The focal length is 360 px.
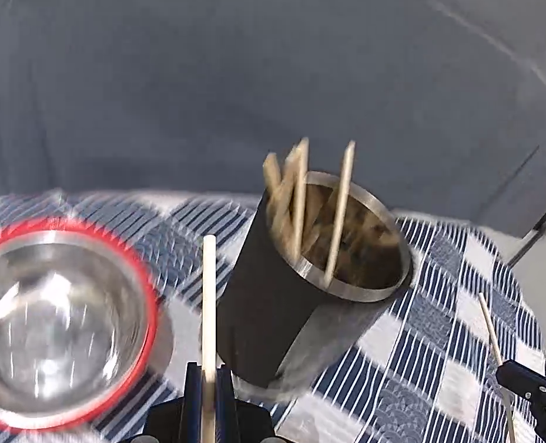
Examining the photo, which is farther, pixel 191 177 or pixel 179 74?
pixel 191 177

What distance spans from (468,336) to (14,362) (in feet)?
1.717

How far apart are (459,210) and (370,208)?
425mm

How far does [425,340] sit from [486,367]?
12.0cm

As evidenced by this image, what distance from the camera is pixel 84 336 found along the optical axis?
252mm

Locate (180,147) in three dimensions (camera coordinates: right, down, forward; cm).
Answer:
(-9.6, -8.1, 37.3)

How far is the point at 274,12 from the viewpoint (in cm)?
28.7

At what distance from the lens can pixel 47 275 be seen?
259 mm

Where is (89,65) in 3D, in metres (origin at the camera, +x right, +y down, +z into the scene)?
(-0.154, -0.149, 0.274)

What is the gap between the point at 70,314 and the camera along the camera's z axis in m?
0.257

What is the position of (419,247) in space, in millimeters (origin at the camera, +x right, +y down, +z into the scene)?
(223, 31, 517)

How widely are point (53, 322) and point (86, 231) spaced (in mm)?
83

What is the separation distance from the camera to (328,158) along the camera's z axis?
0.437 metres

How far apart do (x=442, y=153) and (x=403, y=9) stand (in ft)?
0.750

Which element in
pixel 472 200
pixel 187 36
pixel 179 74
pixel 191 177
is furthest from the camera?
pixel 472 200

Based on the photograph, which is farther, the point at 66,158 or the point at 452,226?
the point at 452,226

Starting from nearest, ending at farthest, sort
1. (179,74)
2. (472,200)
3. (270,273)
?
(270,273) → (179,74) → (472,200)

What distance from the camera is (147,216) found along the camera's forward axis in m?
0.384

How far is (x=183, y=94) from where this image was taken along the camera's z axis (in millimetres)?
327

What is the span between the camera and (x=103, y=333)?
25.5 cm

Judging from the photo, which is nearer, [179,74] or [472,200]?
[179,74]

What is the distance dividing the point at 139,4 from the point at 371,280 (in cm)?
28.6

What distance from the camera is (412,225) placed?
54.2 cm
